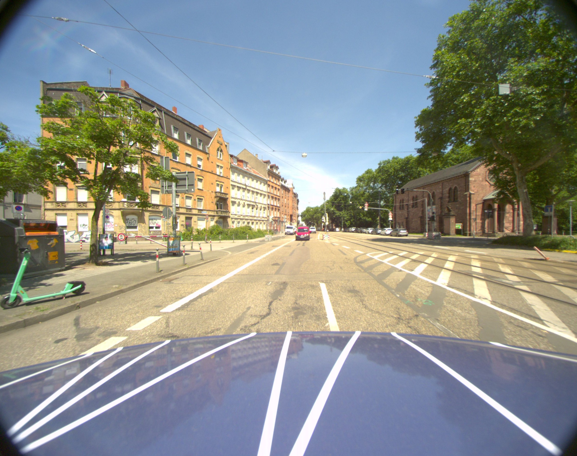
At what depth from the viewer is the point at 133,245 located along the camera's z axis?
21006 millimetres

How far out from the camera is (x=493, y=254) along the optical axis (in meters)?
10.5

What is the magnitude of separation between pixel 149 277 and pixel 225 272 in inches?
99.3

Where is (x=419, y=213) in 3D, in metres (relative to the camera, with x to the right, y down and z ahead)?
(26.38, -3.34, 41.16)

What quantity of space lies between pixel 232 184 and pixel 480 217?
42.8 metres

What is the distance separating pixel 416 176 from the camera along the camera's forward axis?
5334cm

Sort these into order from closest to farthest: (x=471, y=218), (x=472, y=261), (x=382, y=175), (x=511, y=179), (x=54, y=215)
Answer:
(x=472, y=261), (x=511, y=179), (x=54, y=215), (x=471, y=218), (x=382, y=175)

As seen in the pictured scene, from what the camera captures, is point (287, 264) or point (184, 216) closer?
point (287, 264)

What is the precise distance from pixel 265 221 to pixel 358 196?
3892 centimetres

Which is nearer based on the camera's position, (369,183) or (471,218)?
(471,218)

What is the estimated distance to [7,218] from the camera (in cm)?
2447

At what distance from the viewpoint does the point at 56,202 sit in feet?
79.3

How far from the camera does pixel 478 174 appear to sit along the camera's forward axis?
1193 inches

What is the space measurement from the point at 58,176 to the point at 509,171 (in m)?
32.6

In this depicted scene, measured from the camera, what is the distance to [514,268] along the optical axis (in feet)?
23.8

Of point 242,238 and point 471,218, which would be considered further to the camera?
point 471,218

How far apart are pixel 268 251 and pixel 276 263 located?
191 inches

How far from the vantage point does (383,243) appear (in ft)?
59.6

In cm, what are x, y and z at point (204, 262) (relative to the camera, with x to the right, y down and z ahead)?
(-434, 163, 1039)

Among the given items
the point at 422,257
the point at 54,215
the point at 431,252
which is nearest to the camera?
the point at 422,257

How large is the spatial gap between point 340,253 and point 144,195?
33.4 feet

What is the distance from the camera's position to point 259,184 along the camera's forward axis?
51.7 m

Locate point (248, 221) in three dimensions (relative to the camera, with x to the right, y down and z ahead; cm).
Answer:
(-955, -205, 4757)
